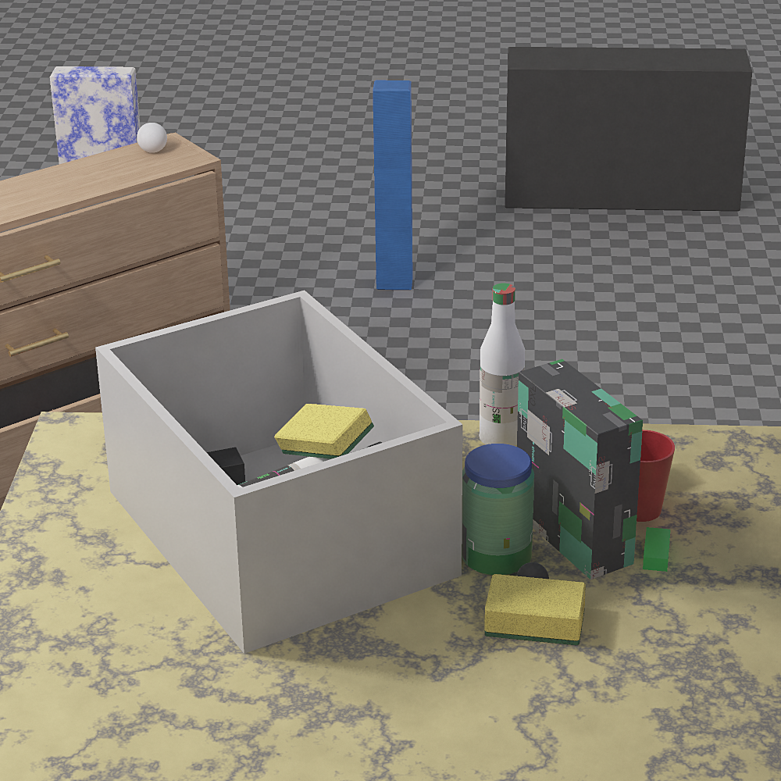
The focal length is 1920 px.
the box near (x=581, y=466) observed depth = 2.32 metres
sensor-to-sponge near (x=324, y=431) distance = 2.33 metres
real distance the sponge near (x=324, y=431) to the box near (x=581, y=466) = 0.31 metres
the block near (x=656, y=549) z-depth = 2.39 metres
est. distance the block near (x=656, y=549) to the bottle near (x=501, y=371) = 0.34 metres
the spot at (x=494, y=508) depth = 2.32 metres
lens-to-spot at (x=305, y=553) distance = 2.24 metres
